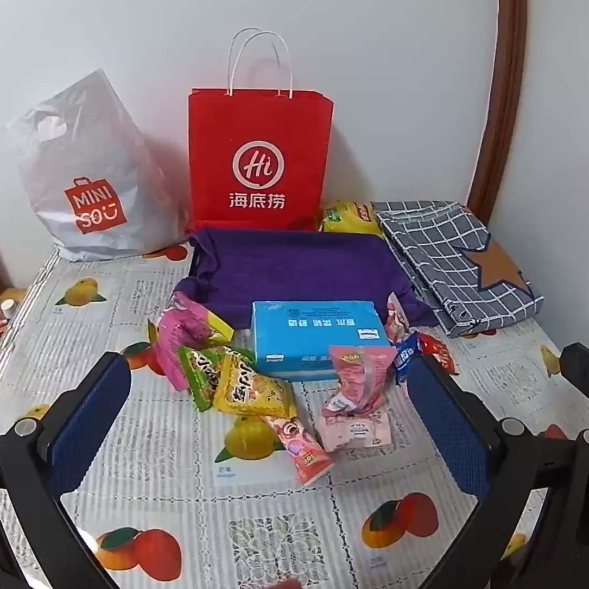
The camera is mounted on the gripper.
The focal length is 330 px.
With the gripper opened to 10cm, will the red paper bag at pixel (x=258, y=144) fit between the fingers?
1. Yes
2. No
2.

How far apart, point to point, are the white Miniso plastic bag at pixel (x=95, y=185) and the red paper bag at pixel (x=258, y=144)?
1. 6cm
2. 27cm
3. 3cm
4. 13cm
2.

